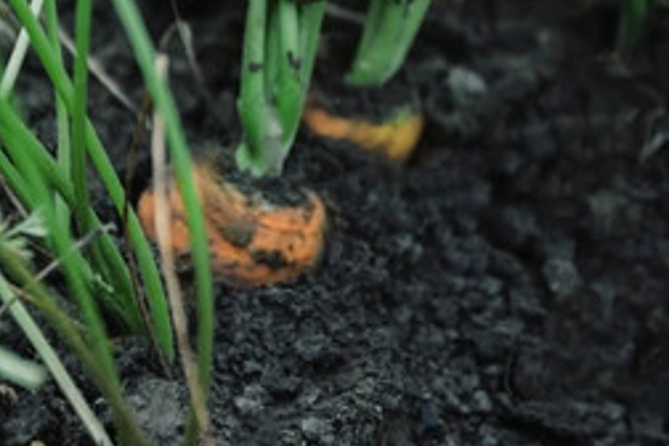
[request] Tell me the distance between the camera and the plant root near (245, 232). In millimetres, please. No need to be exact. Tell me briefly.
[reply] About 458 mm.
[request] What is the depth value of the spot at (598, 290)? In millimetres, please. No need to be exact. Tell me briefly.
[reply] Maybe 479 mm.
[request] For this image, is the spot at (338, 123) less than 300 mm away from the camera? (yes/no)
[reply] no
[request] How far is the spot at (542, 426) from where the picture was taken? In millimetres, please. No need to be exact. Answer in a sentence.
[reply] I'd estimate 441 mm.
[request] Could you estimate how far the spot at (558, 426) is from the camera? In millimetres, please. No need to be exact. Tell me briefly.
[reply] Roughly 440 mm.
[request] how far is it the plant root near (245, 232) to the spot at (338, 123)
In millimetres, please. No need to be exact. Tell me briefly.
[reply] Around 49 mm.
